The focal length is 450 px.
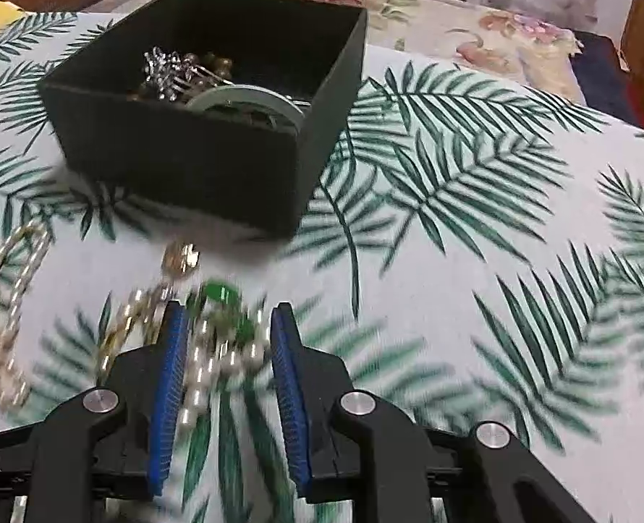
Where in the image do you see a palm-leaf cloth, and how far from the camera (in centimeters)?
(521, 226), 20.5 centimeters

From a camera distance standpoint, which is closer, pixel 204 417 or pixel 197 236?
pixel 204 417

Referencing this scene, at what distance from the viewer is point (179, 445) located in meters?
0.134

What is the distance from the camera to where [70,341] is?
151 mm

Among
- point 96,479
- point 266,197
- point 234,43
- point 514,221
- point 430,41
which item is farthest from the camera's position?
point 430,41

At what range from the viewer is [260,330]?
6.26 inches

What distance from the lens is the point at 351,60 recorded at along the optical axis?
20.5cm

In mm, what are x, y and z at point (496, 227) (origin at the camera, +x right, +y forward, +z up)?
(85, 203, 14)

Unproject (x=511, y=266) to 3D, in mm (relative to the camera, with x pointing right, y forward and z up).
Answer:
(86, 190, -4)

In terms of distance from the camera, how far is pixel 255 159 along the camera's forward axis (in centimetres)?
15.8

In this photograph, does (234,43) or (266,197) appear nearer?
(266,197)

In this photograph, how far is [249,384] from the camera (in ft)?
0.493

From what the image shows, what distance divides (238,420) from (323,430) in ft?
0.233

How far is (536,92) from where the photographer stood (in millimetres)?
278

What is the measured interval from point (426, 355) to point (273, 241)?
0.079m

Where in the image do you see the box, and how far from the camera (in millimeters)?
[188, 168], 173 millimeters

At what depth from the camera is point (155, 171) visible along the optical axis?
0.593ft

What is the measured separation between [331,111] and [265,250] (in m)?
0.066

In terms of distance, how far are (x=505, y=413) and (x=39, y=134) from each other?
28.4 cm
